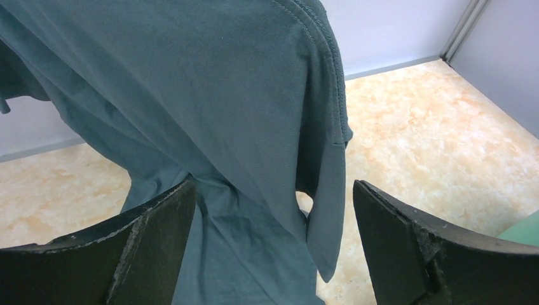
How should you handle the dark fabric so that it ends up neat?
Grip it gently by its edges and lay it out flat, smoothing the creases before you fold it.
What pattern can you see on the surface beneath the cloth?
It has a mottled, marble-like pattern in cream and tan.
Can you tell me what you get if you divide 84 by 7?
Dividing 84 by 7 gives 12.
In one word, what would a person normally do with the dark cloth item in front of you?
Wear
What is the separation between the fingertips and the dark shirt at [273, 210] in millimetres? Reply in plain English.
The gap is 172 mm.
